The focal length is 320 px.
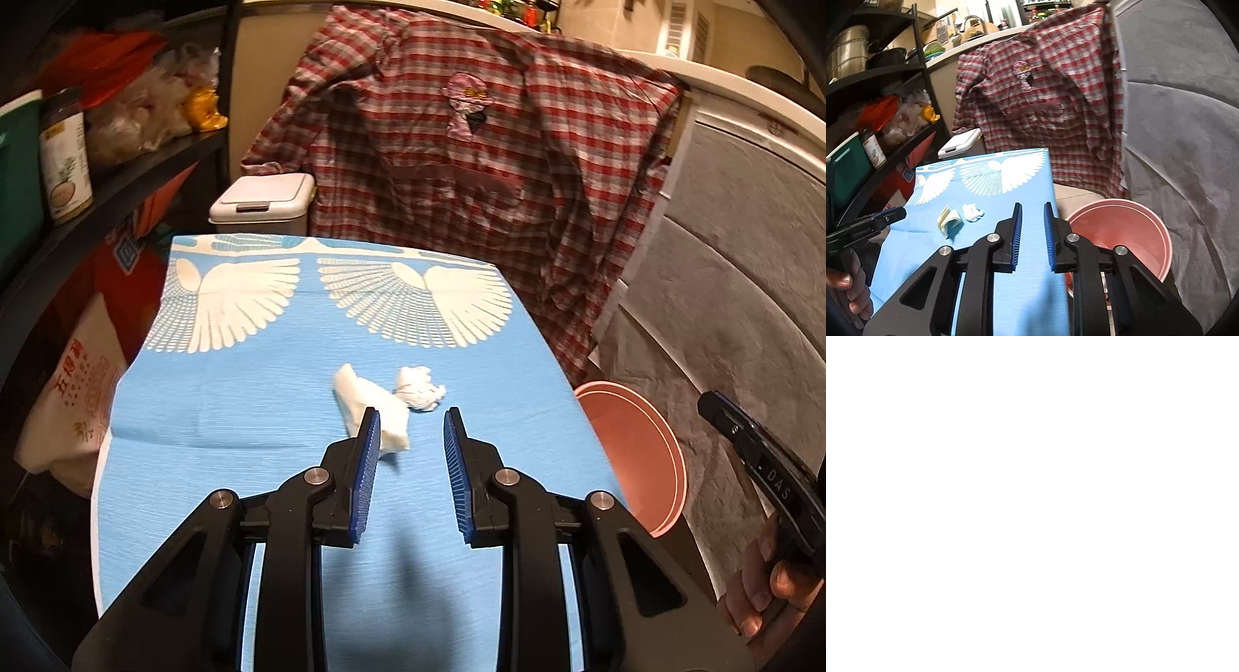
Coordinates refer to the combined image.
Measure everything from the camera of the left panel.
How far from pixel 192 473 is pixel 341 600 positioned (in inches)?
5.74

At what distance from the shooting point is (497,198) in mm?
593

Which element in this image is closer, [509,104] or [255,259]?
[255,259]

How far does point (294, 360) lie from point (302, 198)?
386mm

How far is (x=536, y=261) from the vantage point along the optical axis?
25.85 inches

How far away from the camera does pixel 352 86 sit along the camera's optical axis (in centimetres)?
49.6

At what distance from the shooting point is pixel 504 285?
1.521 ft

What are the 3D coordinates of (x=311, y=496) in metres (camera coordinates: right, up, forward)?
(-0.025, -0.039, 0.068)

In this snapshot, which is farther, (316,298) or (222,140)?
(222,140)

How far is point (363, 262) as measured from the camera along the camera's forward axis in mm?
413

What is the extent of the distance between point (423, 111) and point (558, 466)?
2.198ft

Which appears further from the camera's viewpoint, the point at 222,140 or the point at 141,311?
the point at 222,140

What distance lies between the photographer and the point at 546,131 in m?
0.444

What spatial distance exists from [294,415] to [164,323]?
0.667 ft

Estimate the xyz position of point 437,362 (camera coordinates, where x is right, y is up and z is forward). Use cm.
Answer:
(2.5, -2.7, 33.1)

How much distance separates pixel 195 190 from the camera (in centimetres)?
56.1

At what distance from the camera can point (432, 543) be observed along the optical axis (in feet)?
0.633

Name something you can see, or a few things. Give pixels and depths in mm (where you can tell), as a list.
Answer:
- folded paper wad (388, 417)
- crumpled white tissue (419, 389): 275 mm
- blue cloth-covered board (248, 415): 238 mm
